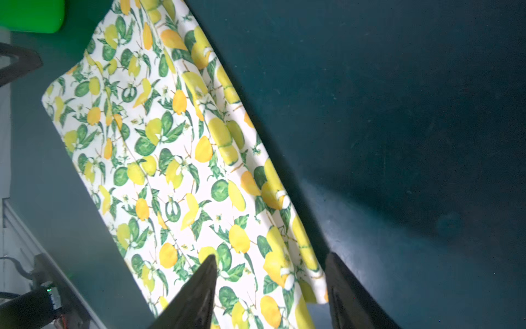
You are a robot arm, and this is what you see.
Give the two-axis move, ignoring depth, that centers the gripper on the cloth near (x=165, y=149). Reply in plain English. 9.9 centimeters left and 1.6 centimeters up, roughly.
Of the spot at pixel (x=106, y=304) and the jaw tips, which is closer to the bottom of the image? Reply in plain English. The spot at pixel (x=106, y=304) is closer to the bottom edge than the jaw tips.
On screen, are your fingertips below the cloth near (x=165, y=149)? Yes.
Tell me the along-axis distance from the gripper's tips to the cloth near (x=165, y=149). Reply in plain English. Approx. 10.4 centimeters.
